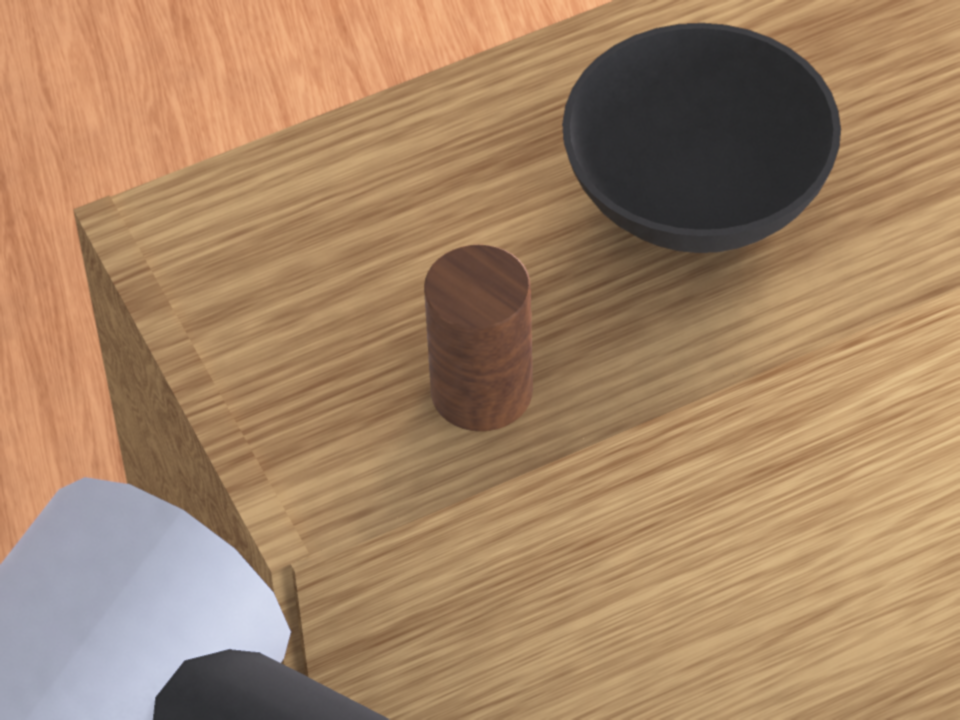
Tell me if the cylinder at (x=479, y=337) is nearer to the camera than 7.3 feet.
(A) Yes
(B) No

A

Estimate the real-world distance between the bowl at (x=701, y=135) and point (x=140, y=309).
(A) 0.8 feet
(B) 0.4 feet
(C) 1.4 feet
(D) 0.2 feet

A

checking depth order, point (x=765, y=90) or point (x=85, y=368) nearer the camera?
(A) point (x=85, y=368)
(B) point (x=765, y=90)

B

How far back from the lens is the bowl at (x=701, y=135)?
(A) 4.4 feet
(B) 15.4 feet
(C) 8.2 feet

A

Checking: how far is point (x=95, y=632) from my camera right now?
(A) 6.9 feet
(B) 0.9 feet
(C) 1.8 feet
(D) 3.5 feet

D

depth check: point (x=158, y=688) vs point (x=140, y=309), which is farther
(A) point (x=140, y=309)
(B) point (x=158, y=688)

A

